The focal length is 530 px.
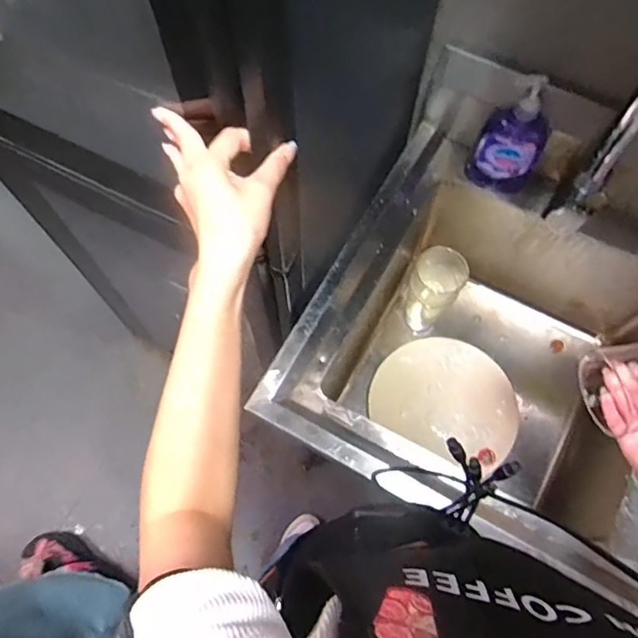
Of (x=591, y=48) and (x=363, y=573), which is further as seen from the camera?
(x=591, y=48)

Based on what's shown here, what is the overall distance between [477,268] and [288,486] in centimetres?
78.7

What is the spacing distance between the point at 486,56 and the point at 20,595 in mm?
1168

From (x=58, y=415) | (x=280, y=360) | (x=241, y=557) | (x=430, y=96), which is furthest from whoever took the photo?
(x=58, y=415)

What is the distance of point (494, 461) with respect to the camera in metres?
0.925

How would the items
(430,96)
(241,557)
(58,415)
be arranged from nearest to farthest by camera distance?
(430,96), (241,557), (58,415)

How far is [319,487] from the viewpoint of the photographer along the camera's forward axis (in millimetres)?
1442

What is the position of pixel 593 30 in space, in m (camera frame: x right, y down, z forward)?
(0.364, -0.383, 0.718)

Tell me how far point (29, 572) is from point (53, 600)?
415 millimetres

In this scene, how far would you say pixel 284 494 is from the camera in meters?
1.434

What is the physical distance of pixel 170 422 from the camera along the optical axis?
38.9 centimetres

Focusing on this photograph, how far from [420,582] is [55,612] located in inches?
33.60

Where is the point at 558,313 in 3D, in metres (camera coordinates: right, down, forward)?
(0.467, -0.010, 1.041)

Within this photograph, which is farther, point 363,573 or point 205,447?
point 363,573

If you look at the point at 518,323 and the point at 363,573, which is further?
the point at 518,323

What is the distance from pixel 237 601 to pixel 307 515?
48.69 inches

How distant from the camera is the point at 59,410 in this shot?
5.310 ft

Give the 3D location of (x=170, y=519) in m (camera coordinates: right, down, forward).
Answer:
(-0.101, 0.137, 0.355)

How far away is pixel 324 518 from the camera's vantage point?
1425mm

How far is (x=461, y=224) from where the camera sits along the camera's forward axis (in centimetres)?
96.1

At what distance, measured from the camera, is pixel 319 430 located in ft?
2.293

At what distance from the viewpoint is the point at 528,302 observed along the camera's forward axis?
3.481ft

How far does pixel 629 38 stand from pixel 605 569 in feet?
2.193
